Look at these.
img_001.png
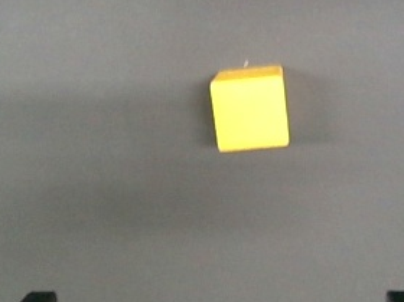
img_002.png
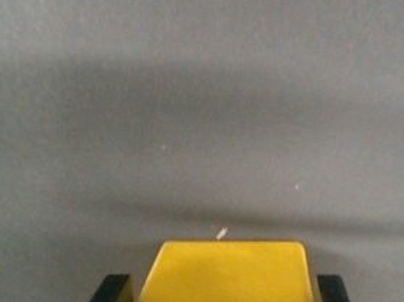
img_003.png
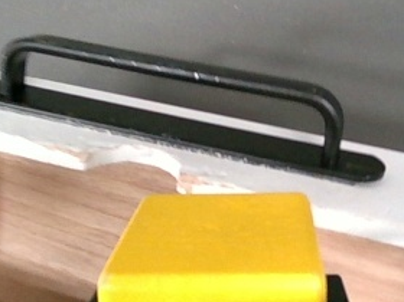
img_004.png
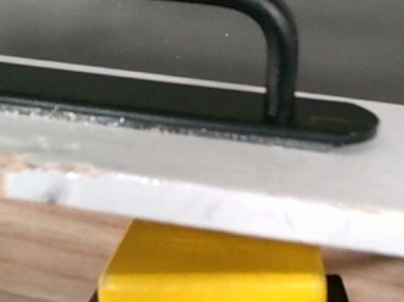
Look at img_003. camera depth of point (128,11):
398 mm
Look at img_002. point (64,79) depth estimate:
191 mm
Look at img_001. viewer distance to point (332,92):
423 mm
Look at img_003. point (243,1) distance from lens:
371 mm
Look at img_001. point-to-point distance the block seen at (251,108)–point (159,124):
93 mm
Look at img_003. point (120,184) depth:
308 mm
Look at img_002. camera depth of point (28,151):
198 mm
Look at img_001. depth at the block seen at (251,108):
385 mm
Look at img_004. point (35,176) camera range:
105 mm
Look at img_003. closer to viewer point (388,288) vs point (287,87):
point (287,87)
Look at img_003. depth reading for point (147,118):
259 mm
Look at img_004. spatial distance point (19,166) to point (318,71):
196 mm
